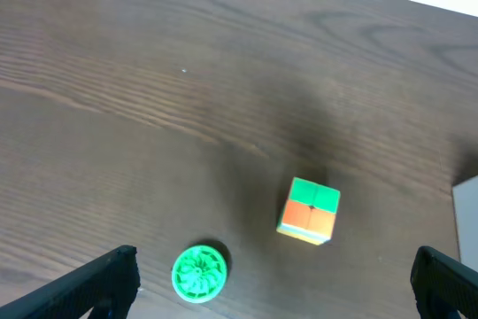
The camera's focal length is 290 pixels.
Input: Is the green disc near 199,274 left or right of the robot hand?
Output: Left
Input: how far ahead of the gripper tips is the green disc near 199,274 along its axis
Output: 12.6 cm
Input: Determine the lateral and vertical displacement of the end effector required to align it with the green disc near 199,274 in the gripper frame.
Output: Left: 6.8 cm / down: 14.6 cm
